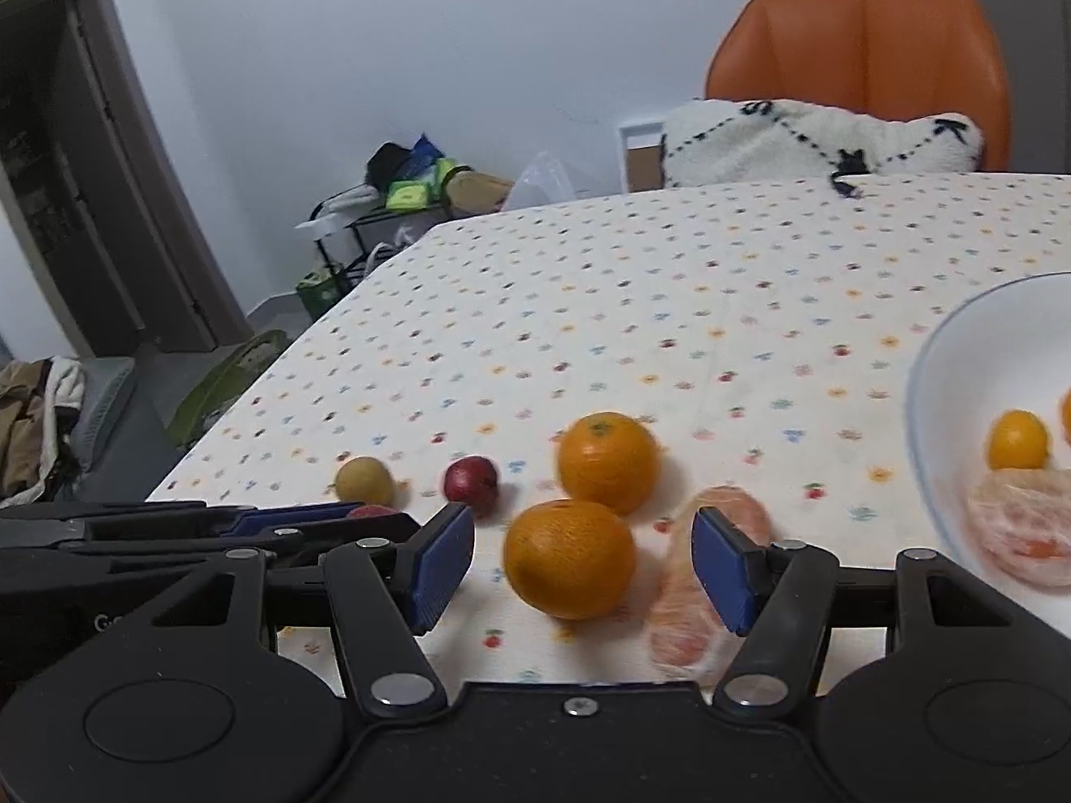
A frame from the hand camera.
Question: the whole orange @ <570, 553> how wide
Answer: 3.9 cm

Question: Compare the white plate @ <1028, 338> with the whole orange @ <570, 553>: which one is closer to the camera?
Answer: the whole orange

